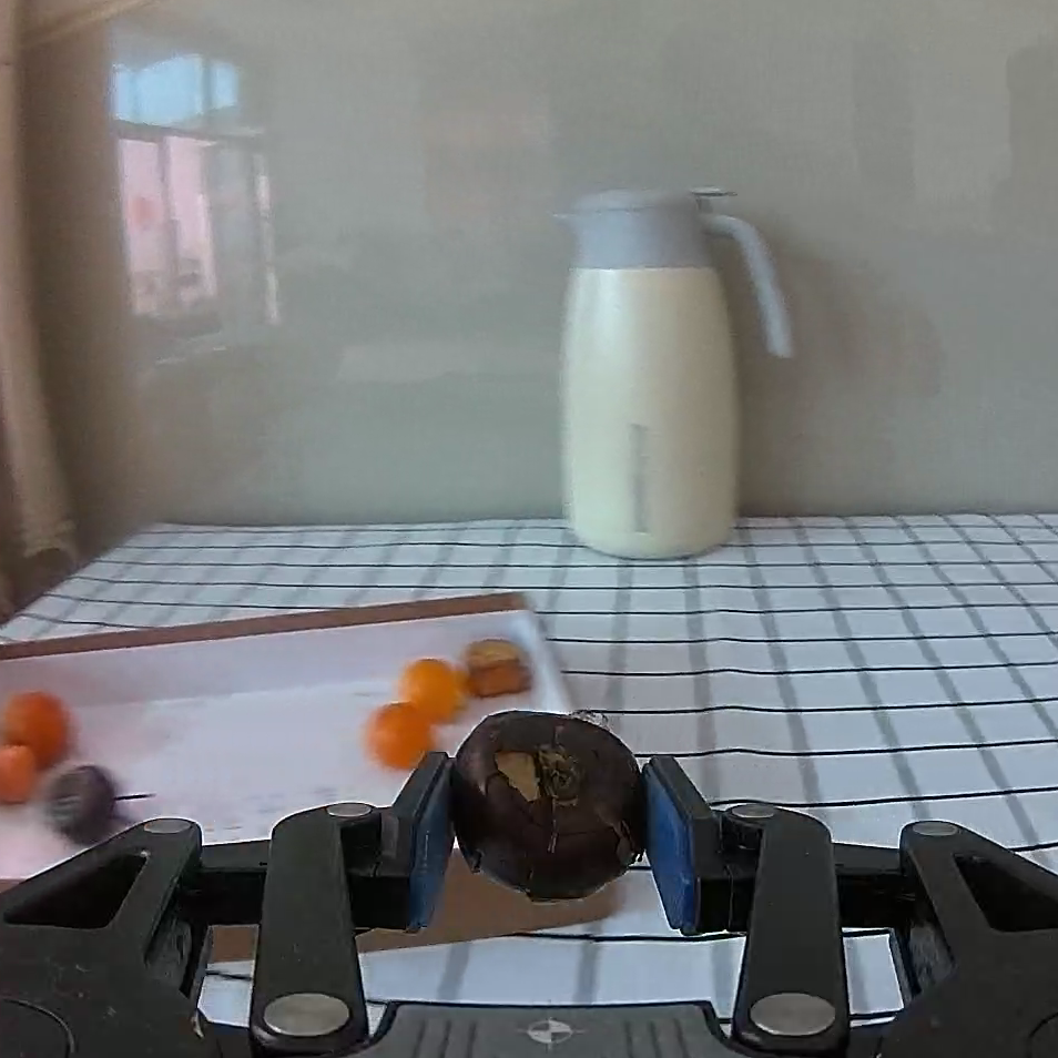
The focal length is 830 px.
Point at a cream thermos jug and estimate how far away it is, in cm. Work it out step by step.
Location: (651, 376)
Edges: (675, 193), (675, 557)
Size in the image = 557 − 193 = 364 px
Physical size ≈ 26.6 cm
Distance = focal length × physical size / size in the image = 830 × 26.6 / 364 = 60.7 cm
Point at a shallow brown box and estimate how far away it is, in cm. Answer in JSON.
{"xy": [196, 637], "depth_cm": 43.9}
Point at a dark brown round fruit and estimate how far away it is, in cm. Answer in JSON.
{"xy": [546, 809], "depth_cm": 13.1}
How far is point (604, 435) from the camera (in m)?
0.591
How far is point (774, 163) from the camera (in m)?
0.605
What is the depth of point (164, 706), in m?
0.438
